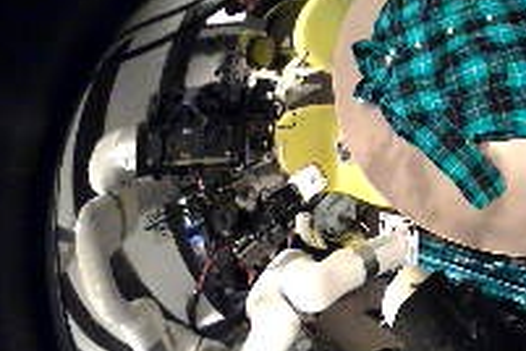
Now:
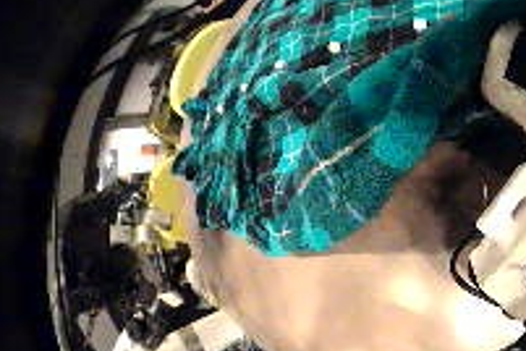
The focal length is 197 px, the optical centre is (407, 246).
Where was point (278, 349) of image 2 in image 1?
[501, 243]
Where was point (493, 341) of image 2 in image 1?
out of view
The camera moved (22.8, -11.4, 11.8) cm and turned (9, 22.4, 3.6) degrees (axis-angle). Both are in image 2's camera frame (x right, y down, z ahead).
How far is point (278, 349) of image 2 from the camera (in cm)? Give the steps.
In image 1: (501, 243)
Lens distortion: too large to triangulate
Depth by eye ~ 24.6 cm
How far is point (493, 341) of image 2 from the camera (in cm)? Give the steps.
In image 1: out of view, so can't triangulate
Depth by eye ~ 14.3 cm
